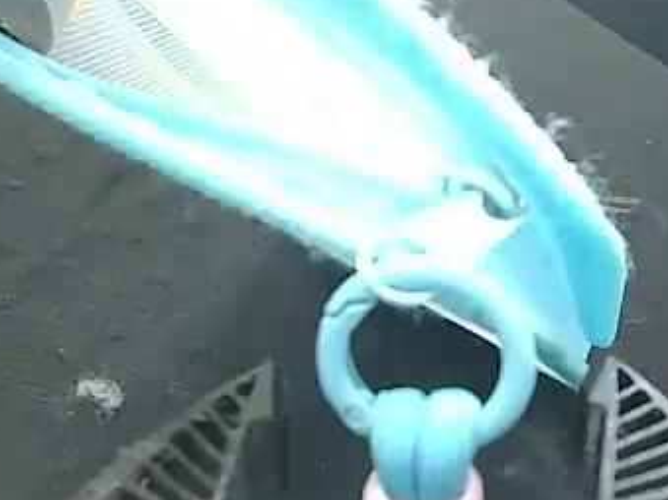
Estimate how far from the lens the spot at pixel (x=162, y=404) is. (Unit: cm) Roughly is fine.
27

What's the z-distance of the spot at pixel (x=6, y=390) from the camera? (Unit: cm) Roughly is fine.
27

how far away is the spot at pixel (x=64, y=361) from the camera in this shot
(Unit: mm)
276

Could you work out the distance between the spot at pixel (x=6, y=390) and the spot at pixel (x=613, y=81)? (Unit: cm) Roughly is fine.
32

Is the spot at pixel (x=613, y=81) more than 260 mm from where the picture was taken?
Yes

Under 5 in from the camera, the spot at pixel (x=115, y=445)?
No

